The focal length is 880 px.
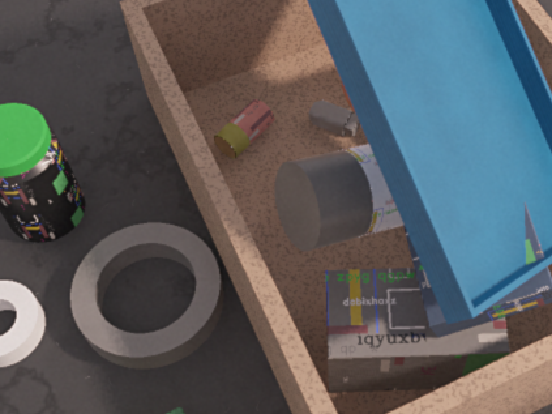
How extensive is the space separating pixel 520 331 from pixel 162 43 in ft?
1.222

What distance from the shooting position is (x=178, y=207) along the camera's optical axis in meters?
0.748

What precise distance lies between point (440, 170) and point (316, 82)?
28.9 cm

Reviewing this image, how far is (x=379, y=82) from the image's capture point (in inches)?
20.66

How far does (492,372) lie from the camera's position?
531 millimetres

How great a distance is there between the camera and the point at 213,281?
2.241 feet

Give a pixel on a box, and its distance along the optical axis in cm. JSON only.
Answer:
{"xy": [397, 336], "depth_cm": 59.8}

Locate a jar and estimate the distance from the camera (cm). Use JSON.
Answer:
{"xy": [25, 171], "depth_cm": 65.8}

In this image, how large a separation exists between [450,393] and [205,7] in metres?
0.380

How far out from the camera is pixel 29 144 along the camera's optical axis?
0.651 meters

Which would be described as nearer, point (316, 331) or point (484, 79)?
point (484, 79)

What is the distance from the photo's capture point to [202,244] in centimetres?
70.0

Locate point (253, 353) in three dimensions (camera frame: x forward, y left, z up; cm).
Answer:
(67.6, 1.6, -11.1)

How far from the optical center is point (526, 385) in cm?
56.1

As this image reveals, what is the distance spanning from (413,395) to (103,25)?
1.509 feet

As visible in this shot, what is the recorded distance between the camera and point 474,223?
1.780ft

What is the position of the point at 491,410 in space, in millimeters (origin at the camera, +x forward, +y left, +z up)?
(573, -141, -134)
